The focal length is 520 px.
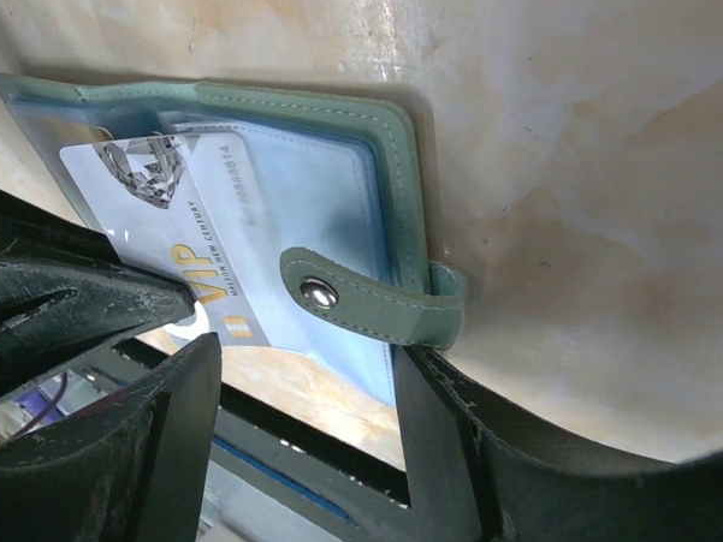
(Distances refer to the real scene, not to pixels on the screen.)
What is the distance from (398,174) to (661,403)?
0.250 feet

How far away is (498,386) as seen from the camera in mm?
147

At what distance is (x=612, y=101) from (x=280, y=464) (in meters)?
0.303

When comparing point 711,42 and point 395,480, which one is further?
point 395,480

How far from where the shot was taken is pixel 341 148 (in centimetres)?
10.7

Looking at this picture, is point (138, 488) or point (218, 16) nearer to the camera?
point (138, 488)

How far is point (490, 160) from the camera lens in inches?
3.87

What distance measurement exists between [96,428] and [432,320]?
0.071 meters

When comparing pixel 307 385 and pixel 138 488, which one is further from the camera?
pixel 307 385

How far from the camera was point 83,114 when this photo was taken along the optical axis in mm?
148

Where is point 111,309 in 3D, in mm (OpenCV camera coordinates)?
(-80, 12, 159)

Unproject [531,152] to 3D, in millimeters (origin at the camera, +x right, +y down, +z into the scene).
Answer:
(29, -21, 93)

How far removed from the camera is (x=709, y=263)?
0.297 ft

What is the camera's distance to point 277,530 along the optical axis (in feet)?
1.573

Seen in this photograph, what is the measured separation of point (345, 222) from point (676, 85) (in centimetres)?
6.8

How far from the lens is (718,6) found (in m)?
0.067

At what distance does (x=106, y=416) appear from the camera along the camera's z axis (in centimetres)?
8.3

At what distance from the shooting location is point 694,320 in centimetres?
9.9

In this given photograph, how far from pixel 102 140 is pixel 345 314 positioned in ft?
0.304

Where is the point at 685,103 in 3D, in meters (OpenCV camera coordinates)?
(0.045, -0.023, 0.076)

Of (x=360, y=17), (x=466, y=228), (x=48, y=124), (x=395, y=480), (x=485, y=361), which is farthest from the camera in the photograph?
(x=395, y=480)

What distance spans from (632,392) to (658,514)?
3.40 inches

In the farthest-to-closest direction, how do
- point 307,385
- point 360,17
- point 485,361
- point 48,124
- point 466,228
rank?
1. point 307,385
2. point 48,124
3. point 485,361
4. point 466,228
5. point 360,17
